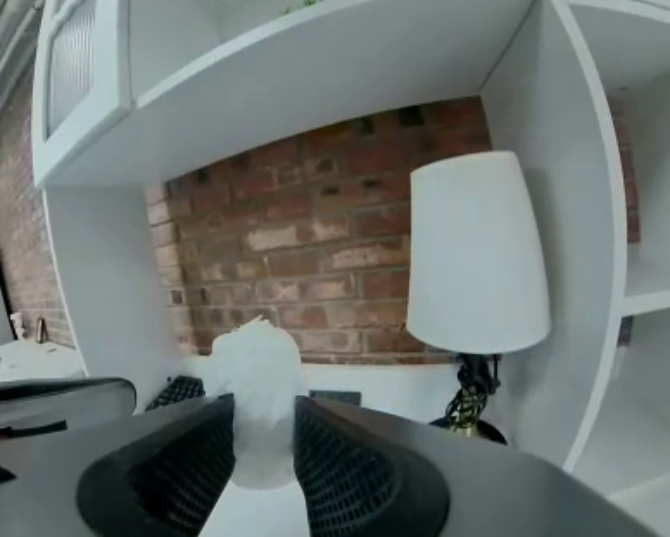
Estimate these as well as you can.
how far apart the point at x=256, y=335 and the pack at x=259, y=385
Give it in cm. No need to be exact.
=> Looks like 3 centimetres.
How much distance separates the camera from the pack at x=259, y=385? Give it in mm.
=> I'd say 106 millimetres.
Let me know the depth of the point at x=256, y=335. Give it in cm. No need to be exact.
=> Looks like 12 centimetres.
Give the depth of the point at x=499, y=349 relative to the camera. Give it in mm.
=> 215 millimetres from the camera.
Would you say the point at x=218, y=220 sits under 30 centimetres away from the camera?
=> Nope
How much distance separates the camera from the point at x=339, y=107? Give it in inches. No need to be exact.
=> It's 14 inches away.
